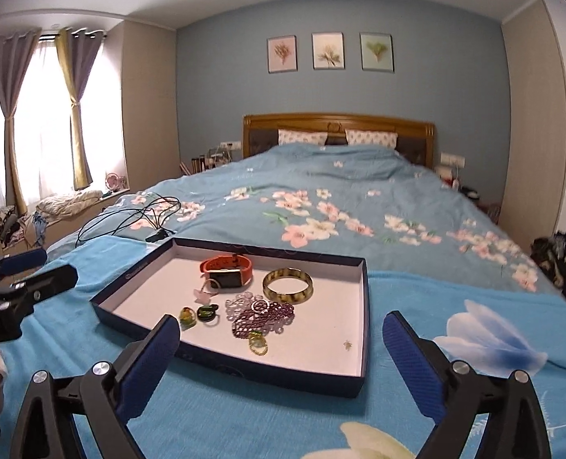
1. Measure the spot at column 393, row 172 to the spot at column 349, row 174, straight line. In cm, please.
37.1cm
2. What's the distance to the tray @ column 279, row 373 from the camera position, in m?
0.167m
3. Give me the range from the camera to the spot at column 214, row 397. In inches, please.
6.5in
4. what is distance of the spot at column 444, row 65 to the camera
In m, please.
1.564m
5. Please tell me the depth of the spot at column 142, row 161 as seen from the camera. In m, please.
2.307m
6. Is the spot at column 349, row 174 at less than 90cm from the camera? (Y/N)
N
